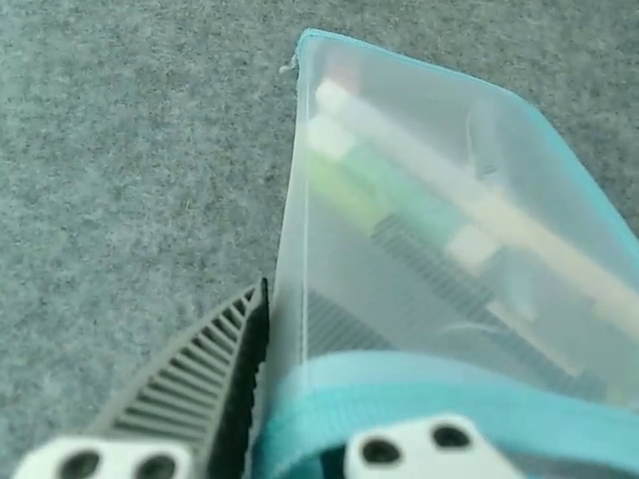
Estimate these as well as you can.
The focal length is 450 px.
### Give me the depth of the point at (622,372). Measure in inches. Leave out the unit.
7.1

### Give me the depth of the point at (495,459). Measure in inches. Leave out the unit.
2.8

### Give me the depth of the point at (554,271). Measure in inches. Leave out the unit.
7.5

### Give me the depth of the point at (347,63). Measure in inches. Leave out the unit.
8.5

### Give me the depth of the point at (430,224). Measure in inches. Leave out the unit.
7.3

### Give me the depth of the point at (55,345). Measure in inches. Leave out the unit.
6.6

